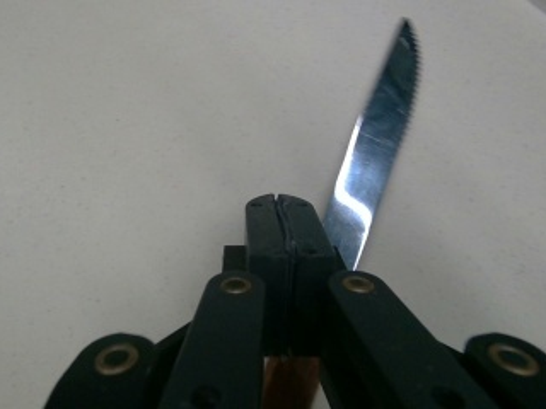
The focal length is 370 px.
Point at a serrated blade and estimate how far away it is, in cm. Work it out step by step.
Position in the image: (379, 128)
Edges: (351, 136), (396, 151)
Span in pixels = √((396 - 351)² + (151 - 136)²) = 47 px
Actual span ≈ 1.5 cm
Depth = focal length · actual span / span in pixels = 370 · 1.5 / 47 = 11.8 cm
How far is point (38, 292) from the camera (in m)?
0.112
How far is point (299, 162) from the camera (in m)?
0.122
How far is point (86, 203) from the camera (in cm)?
12.1
